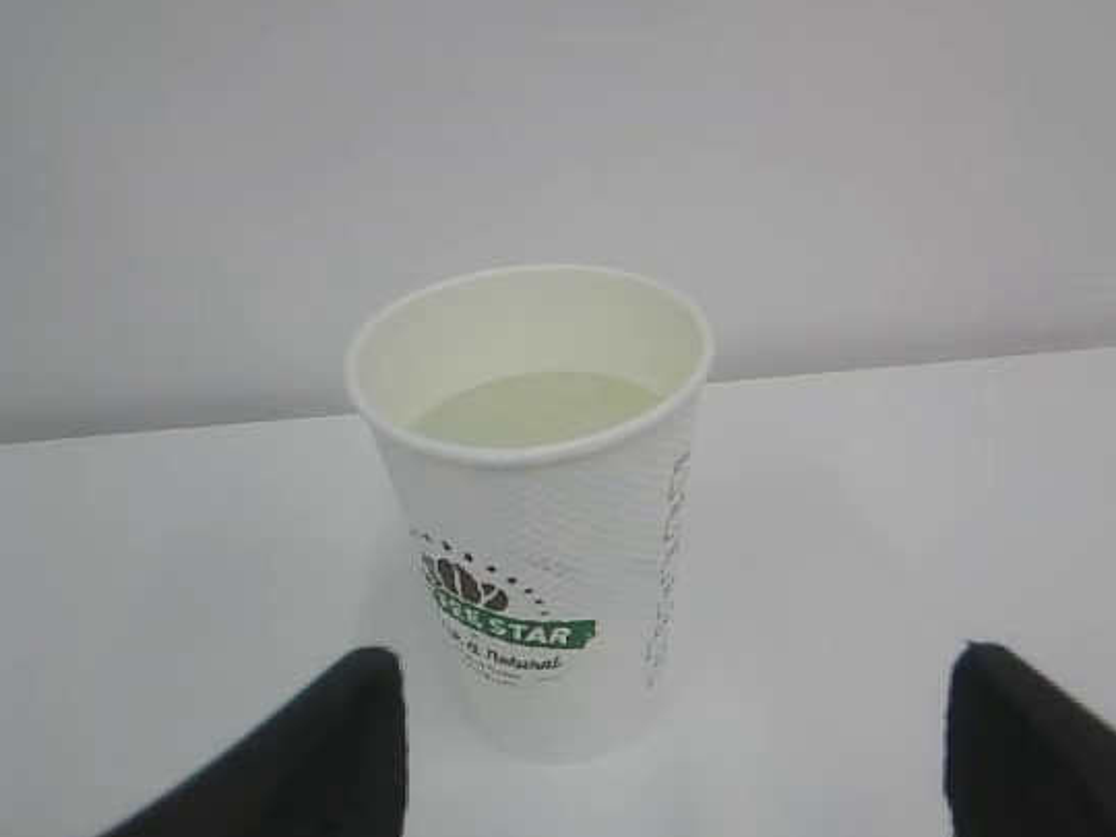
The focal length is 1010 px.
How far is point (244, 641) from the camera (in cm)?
31.9
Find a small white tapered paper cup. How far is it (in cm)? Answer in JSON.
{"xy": [540, 509], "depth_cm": 20.9}
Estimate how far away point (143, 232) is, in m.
0.373
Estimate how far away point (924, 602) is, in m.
0.326
